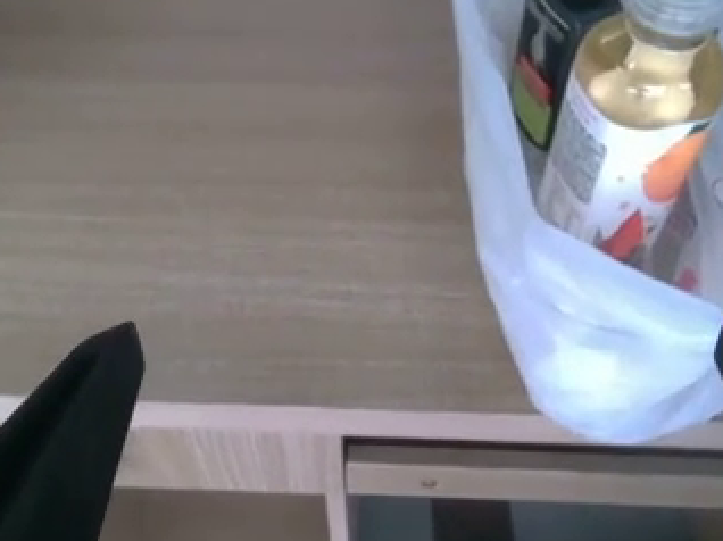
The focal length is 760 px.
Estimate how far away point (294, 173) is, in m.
0.490
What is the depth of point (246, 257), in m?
0.449
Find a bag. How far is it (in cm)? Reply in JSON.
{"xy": [612, 326], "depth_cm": 31.0}
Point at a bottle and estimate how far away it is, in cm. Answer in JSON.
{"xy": [653, 69], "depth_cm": 31.9}
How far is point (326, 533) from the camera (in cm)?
97.6
